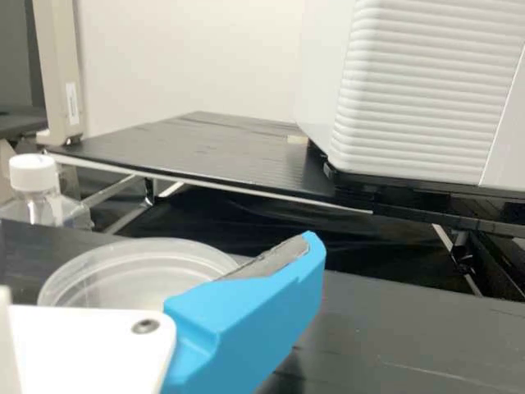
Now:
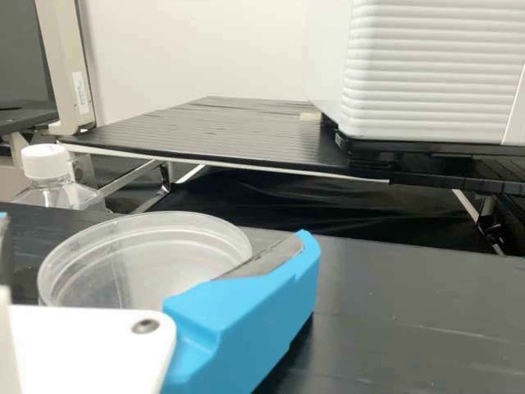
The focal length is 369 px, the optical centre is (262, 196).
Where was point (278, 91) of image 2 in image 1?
[266, 110]
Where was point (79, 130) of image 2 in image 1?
[67, 140]
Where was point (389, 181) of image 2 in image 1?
[372, 212]
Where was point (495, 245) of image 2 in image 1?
[467, 276]
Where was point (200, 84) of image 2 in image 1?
[189, 97]
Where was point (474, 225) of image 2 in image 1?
[448, 254]
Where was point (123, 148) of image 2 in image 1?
[113, 162]
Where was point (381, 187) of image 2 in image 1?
[363, 214]
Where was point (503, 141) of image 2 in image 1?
[480, 183]
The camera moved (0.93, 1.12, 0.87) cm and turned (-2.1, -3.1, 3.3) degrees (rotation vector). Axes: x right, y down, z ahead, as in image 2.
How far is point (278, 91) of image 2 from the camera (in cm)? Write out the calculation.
Same point in image 1: (266, 110)
Lens distortion: small
With the camera's turn undone = (266, 110) rotated by (2.1, 3.1, -3.3) degrees = (281, 95)
Disparity in y = 95 − 91 = 4 px, too small to triangulate
Depth by eye ≈ 121.2 cm
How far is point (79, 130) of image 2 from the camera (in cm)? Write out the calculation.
Same point in image 1: (67, 140)
Lens distortion: small
With the camera's turn undone = (67, 140) rotated by (2.1, 3.1, -3.3) degrees = (88, 138)
Disparity in x = 88 − 79 = 9 px, too small to triangulate
Depth by eye ≈ 50.5 cm
